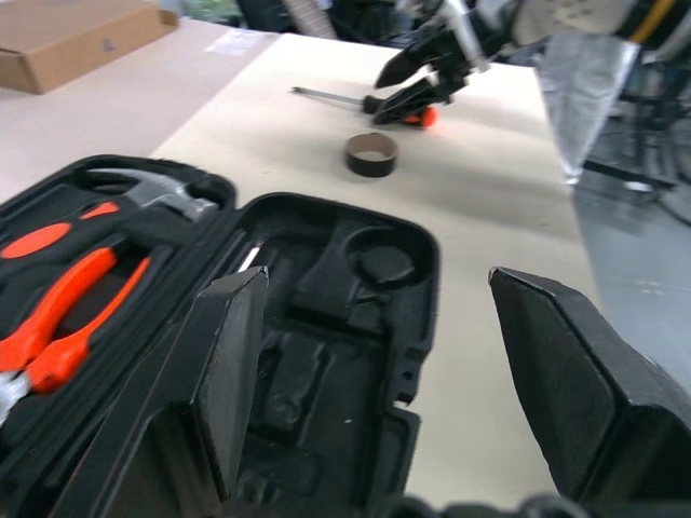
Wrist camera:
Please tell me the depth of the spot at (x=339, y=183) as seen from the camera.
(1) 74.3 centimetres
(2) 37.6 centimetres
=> 2
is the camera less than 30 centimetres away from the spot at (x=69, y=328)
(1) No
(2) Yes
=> 2
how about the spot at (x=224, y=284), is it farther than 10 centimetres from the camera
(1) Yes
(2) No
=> 2
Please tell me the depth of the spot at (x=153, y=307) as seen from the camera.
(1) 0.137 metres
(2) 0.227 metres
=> 2
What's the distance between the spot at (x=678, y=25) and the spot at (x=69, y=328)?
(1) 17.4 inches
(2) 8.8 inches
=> 1
